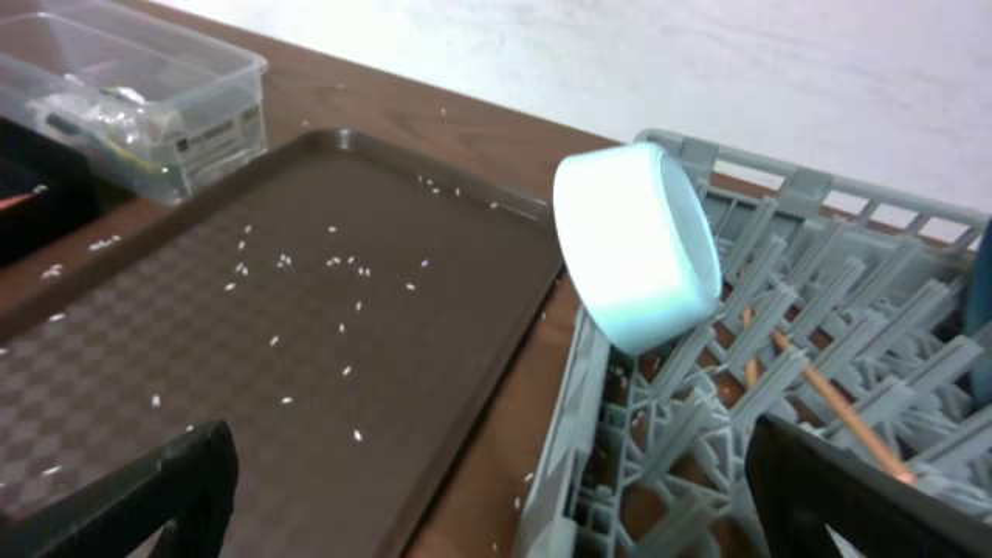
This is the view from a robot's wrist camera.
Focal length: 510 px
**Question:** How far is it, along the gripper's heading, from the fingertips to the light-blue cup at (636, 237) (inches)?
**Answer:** 5.8 in

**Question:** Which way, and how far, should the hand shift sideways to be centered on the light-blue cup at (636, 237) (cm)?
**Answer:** right 6.6 cm

